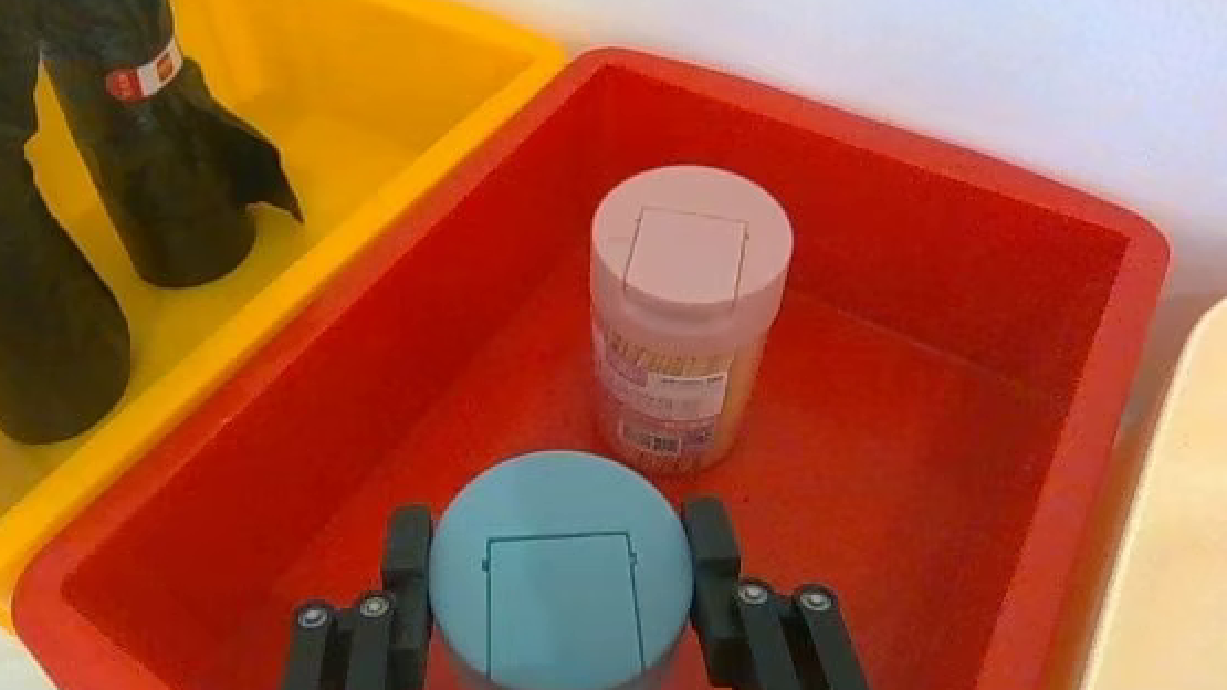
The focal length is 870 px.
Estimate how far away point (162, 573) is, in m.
0.203
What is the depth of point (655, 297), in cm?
20.3
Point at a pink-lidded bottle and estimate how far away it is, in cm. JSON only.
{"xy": [686, 312], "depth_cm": 20.4}
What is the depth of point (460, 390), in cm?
28.7
